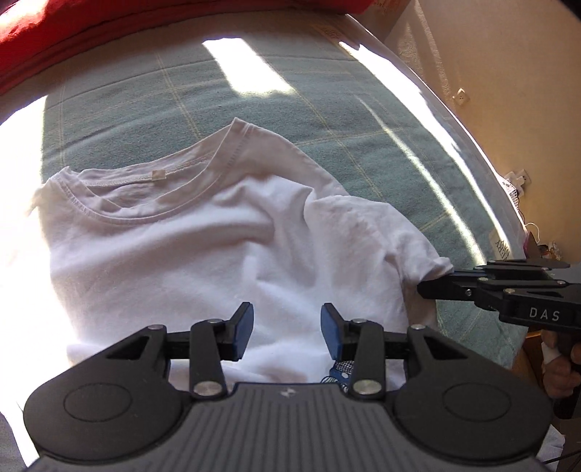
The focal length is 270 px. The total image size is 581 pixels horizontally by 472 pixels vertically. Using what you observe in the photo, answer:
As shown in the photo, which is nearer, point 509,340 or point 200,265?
point 200,265

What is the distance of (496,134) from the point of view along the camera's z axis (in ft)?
3.623

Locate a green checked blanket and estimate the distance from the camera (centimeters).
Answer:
(327,120), 33.9 centimeters

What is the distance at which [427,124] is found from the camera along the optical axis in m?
0.442

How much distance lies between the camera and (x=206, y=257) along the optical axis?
0.226 m

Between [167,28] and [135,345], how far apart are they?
1.742 ft

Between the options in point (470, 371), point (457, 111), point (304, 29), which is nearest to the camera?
point (470, 371)

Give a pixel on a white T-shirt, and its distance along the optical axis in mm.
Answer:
(182, 261), 219 mm

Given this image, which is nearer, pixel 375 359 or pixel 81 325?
pixel 375 359

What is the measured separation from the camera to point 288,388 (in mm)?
60

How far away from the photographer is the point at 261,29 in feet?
1.331

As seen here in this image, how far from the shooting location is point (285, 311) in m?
0.223

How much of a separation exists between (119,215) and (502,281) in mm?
317

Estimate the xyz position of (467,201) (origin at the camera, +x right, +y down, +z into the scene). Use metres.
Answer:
(0.309, -0.076, 0.390)

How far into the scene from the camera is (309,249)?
9.86 inches

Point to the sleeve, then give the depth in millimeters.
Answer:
(399, 240), 212 millimeters

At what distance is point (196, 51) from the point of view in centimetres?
32.9

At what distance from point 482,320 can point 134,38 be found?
72.2 cm

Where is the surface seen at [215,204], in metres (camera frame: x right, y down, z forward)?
(-0.067, -0.038, 0.247)

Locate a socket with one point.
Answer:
(461, 96)

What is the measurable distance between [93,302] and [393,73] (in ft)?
2.201
